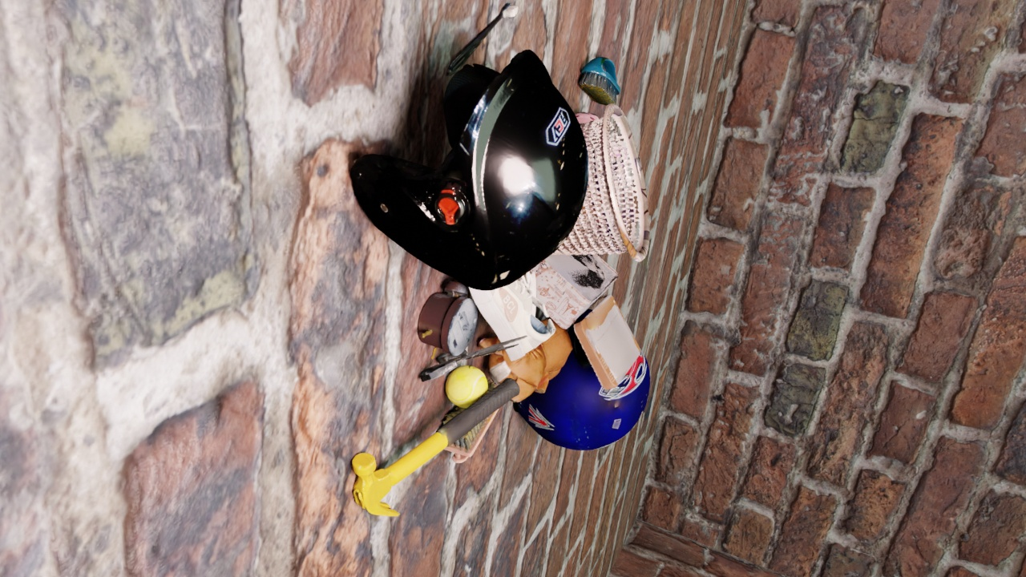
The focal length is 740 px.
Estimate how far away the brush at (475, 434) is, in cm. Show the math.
Edge pixels: (456, 406), (456, 463)
Actual size across the view ~ 9.3 cm
Size in the image = 463 - 406 = 57 px
Distance from the camera = focal length * actual size / size in the image = 740 * 9.3 / 57 = 120.7 cm
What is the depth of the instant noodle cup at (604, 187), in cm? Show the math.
Edge pixels: (618, 137), (603, 246)
Actual size across the view ~ 19.7 cm
Size in the image = sqrt((618 - 603)**2 + (246 - 137)**2) = 110 px
Distance from the camera = focal length * actual size / size in the image = 740 * 19.7 / 110 = 132.5 cm
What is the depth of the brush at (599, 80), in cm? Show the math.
Edge pixels: (599, 56), (600, 104)
Actual size across the view ~ 8.8 cm
Size in the image = sqrt((600 - 599)**2 + (104 - 56)**2) = 48 px
Distance from the camera = focal length * actual size / size in the image = 740 * 8.8 / 48 = 135.7 cm
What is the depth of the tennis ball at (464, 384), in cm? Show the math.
Edge pixels: (448, 399), (482, 371)
Actual size across the view ~ 6.8 cm
Size in the image = sqrt((482 - 448)**2 + (399 - 371)**2) = 44 px
Distance from the camera = focal length * actual size / size in the image = 740 * 6.8 / 44 = 114.4 cm
